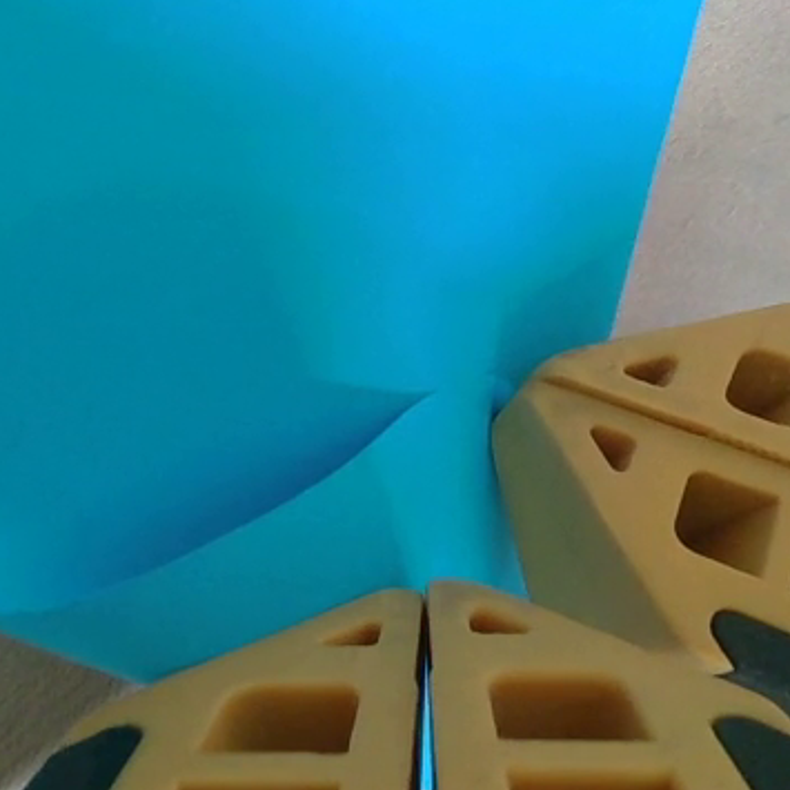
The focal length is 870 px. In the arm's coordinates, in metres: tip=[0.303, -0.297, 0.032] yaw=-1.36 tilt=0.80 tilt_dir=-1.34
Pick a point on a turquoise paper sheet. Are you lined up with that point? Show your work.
Turquoise paper sheet: at (234, 103)
Spot straight below the gripper: (357, 574)
Error right in the picture ≈ -0.008 m
Error up in the picture ≈ 0.055 m
Picture right, in the arm's axes = (cos(yaw), sin(yaw)) = (cos(-1.36), sin(-1.36)) = (0.209, -0.978)
Picture up, in the arm's axes = (-sin(yaw), cos(yaw)) = (0.978, 0.209)
Move = error right · picture right + error up · picture up = -0.008 · (0.209, -0.978) + 0.055 · (0.978, 0.209) = (0.052, 0.019) m
Target = tip + move = (0.303, -0.297) + (0.052, 0.019) = (0.355, -0.278) m
Length of the move = √(0.052² + 0.019²) = 0.055 m
Lined up (within 0.02 m)? 0.055 ≥ 0.02, so no
